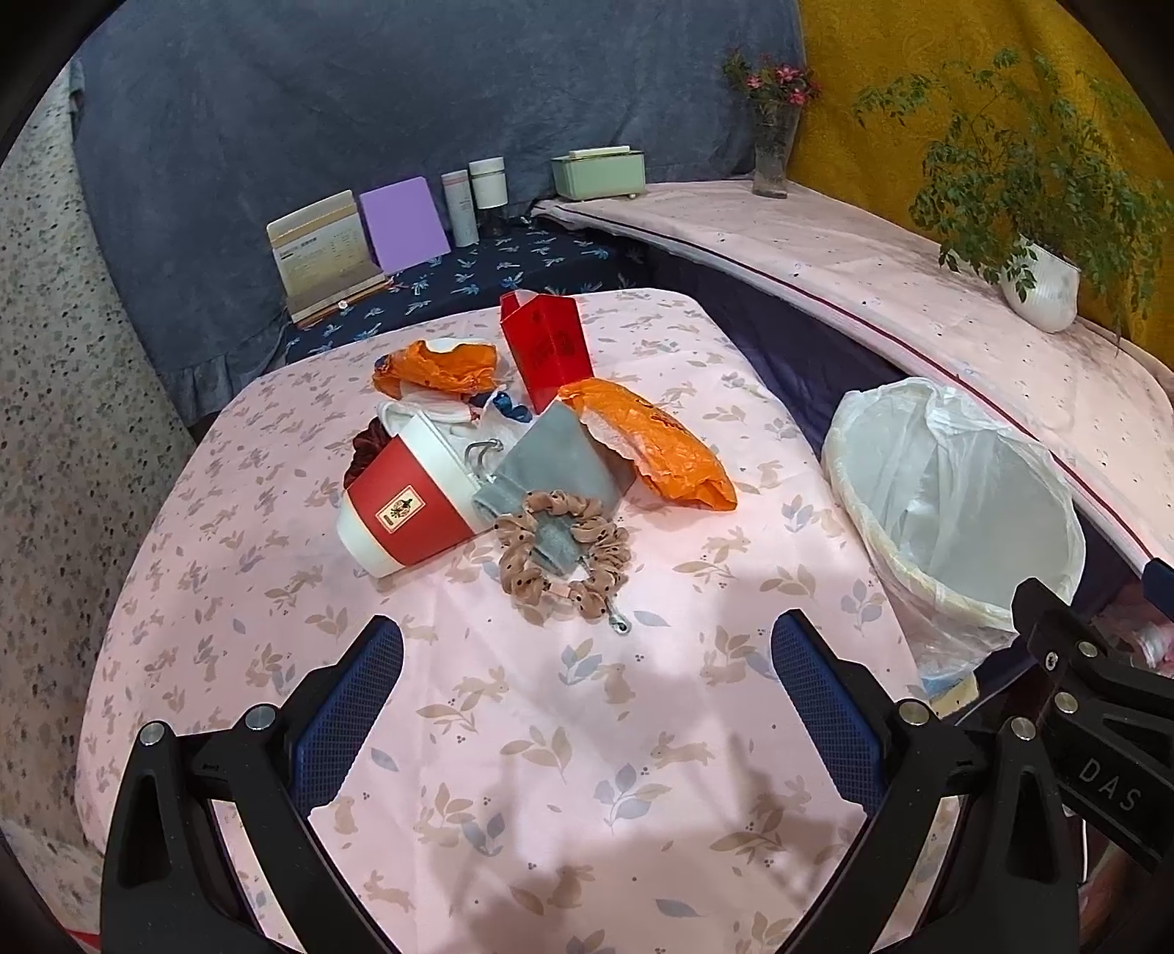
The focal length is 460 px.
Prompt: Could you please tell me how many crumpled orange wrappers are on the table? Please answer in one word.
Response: Two

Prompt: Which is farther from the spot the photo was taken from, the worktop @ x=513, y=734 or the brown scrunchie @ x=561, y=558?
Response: the brown scrunchie

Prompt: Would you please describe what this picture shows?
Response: A pair of black gripper jaws with blue pads faces a table with a pink patterned cloth, holding a pile of items such as a red and white paper cup, orange wrappers, a red carton and scrunchies, with a lined bin to the right and plants behind it.

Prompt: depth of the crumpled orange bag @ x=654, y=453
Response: about 26.8 cm

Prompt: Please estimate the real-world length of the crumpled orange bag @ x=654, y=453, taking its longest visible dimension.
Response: about 13.5 cm

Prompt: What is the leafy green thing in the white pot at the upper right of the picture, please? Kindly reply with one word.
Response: Plant

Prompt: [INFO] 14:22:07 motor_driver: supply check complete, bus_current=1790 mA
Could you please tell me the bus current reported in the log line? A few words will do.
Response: It is 1790 mA.

